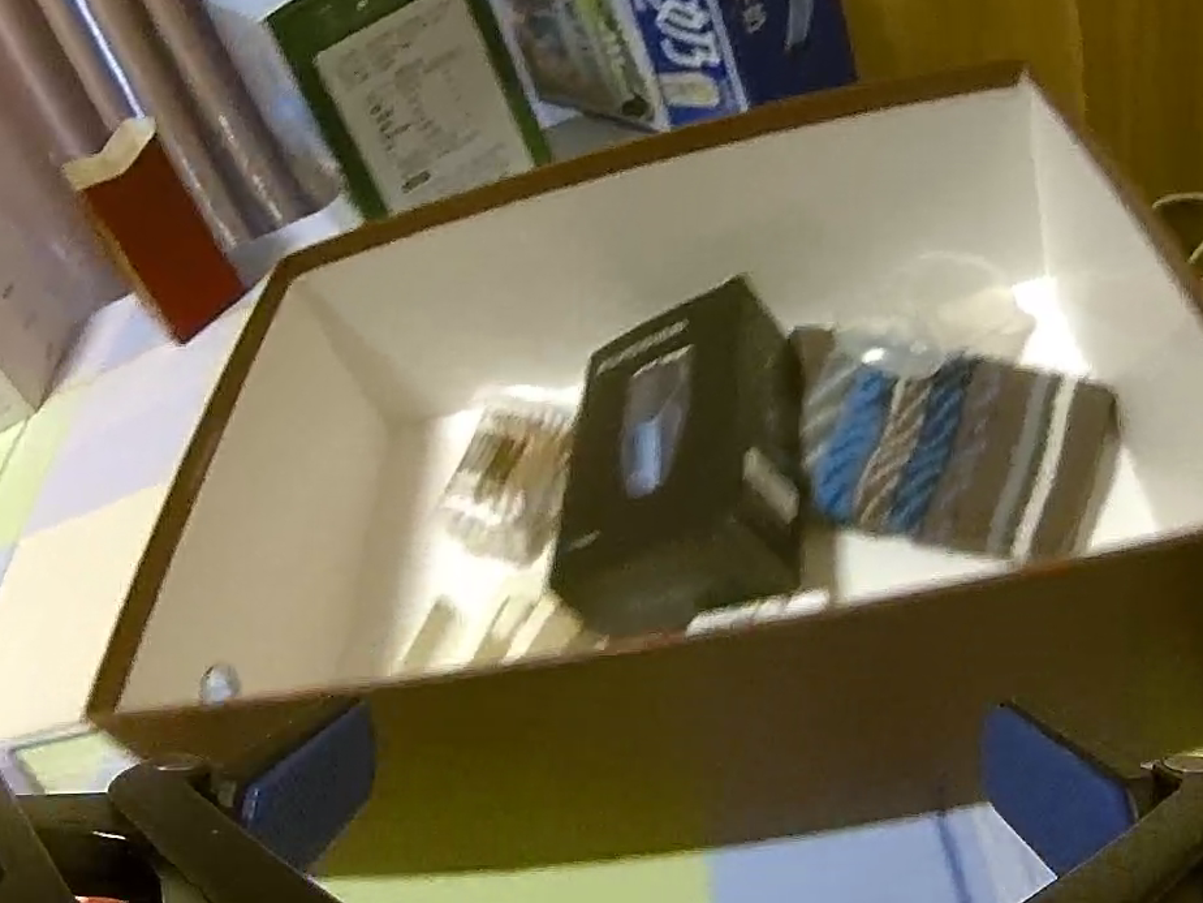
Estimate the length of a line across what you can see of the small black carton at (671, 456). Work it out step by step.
Physical size ≈ 8.7 cm
Edges: (570, 456), (798, 456)
Size in pixels = 798 − 570 = 228 px
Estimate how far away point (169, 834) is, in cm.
7.5
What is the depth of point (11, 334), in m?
0.647
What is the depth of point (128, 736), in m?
0.252
